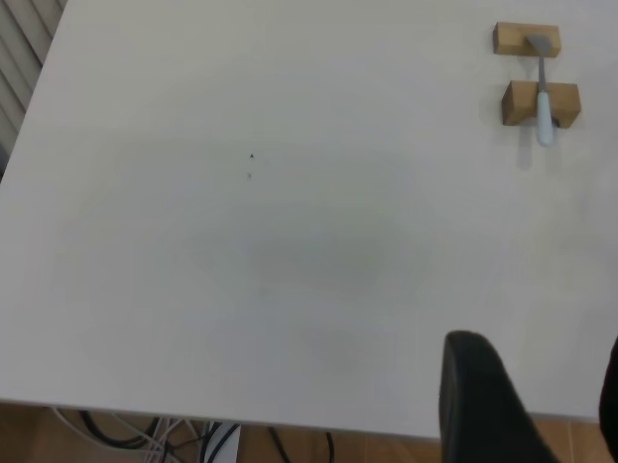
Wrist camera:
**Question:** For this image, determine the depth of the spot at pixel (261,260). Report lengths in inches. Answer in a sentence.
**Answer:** The spot at pixel (261,260) lies at roughly 20.1 inches from the camera.

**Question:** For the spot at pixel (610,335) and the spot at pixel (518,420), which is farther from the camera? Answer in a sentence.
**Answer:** Of the spot at pixel (610,335) and the spot at pixel (518,420), the one farther from the camera is the spot at pixel (610,335).

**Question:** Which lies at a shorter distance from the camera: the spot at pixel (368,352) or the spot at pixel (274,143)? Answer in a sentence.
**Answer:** For the spot at pixel (368,352) versus the spot at pixel (274,143), closer to the camera is the spot at pixel (368,352).

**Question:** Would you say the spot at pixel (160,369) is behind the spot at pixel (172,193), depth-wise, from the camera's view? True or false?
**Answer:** false

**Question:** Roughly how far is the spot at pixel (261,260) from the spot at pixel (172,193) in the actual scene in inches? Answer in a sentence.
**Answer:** The spot at pixel (261,260) and the spot at pixel (172,193) are 4.1 inches apart.

